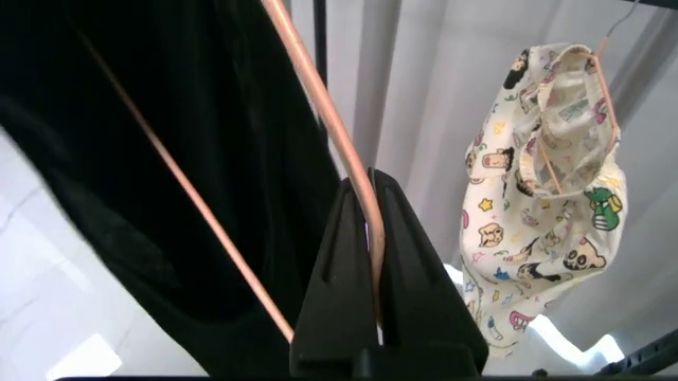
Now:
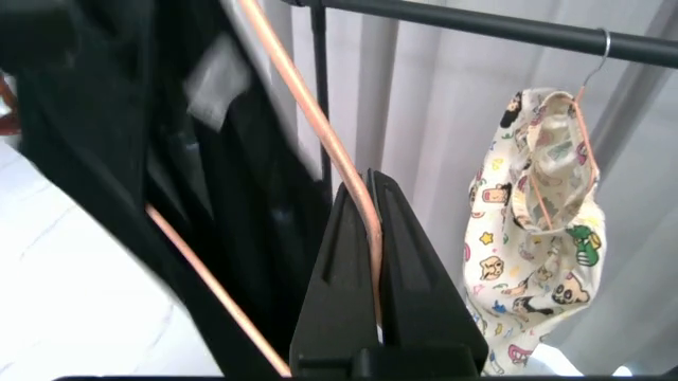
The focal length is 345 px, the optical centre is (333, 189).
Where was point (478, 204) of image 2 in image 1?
[477, 170]
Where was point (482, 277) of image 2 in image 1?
[481, 245]
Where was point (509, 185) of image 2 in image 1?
[510, 150]
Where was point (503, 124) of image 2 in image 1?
[507, 85]
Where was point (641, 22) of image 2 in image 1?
out of view
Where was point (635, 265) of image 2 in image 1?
[632, 237]
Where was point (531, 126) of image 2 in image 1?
[542, 84]
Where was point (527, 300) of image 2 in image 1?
[533, 266]
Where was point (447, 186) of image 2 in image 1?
[447, 155]
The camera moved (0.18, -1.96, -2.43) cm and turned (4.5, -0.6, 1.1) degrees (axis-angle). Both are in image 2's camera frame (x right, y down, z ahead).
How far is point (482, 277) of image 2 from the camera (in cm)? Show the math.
Match in image 1: (481, 245)
Lens distortion: small
Corrected for the turn = (481, 245) rotated by (-4.5, 0.6, -1.1) degrees = (489, 271)
Parallax in x = 489 − 482 = 7 px, too small to triangulate
Depth ≈ 59.7 cm
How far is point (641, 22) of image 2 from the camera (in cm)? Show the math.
Match in image 1: out of view, so can't triangulate
Depth ≈ 64.4 cm
